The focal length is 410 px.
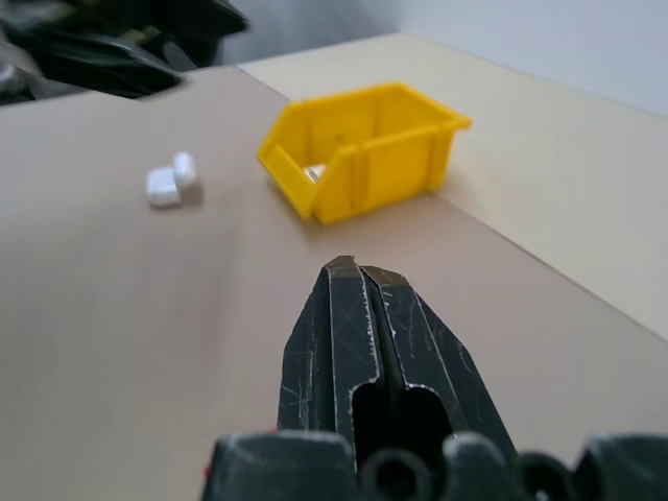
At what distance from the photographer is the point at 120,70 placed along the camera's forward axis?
0.188m

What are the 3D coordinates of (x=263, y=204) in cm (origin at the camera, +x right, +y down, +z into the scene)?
(-6.2, -4.5, 40.2)

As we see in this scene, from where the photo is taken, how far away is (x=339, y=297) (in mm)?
71

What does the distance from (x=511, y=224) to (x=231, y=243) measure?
0.257 metres

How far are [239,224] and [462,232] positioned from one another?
0.667 ft

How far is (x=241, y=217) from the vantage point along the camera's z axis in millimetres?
386

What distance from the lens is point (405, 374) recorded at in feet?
0.195

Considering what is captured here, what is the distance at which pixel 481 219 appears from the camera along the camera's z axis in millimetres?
386

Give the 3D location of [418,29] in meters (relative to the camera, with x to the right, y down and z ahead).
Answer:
(0.175, -0.428, 0.791)

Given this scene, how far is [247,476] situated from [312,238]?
1.048 ft

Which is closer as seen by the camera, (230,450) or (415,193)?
(230,450)

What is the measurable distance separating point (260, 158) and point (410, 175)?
149mm

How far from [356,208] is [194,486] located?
24.3 cm

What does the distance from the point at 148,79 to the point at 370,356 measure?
18.1 centimetres

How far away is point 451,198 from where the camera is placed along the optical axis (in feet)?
1.347

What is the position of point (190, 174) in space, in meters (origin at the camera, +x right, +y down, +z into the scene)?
(-0.132, -0.073, 0.396)

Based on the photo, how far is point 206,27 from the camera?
240 millimetres

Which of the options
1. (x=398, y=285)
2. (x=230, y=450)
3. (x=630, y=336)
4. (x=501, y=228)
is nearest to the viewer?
(x=230, y=450)

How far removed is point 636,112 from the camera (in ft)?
1.886

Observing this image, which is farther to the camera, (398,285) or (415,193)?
(415,193)

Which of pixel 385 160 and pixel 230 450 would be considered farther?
pixel 385 160

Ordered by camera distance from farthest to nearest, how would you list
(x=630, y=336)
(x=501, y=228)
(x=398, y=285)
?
(x=501, y=228)
(x=630, y=336)
(x=398, y=285)

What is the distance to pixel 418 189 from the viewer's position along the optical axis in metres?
0.399
